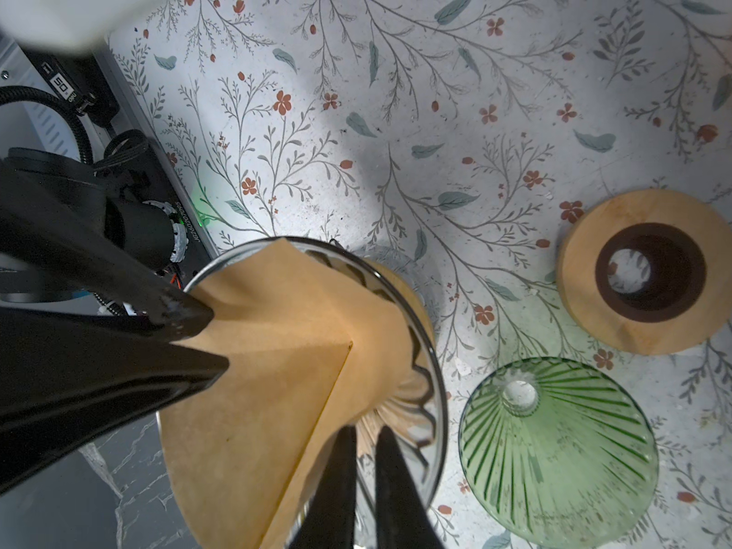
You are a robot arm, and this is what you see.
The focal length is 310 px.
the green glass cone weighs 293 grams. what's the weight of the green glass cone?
it weighs 293 grams.
Which is further into the scene, the spot at pixel (x=234, y=93) or the green funnel at (x=556, y=452)?
spot at pixel (x=234, y=93)
please estimate depth for the spot at pixel (x=631, y=114)
I need it in inches.
8.5
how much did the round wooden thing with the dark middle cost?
i can't tell its price from a photo.
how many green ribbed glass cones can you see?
just one
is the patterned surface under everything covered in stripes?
no, it has a floral pattern with leaves and little flowers.
distance camera the spot at pixel (x=220, y=228)
I need it in inches.
11.8
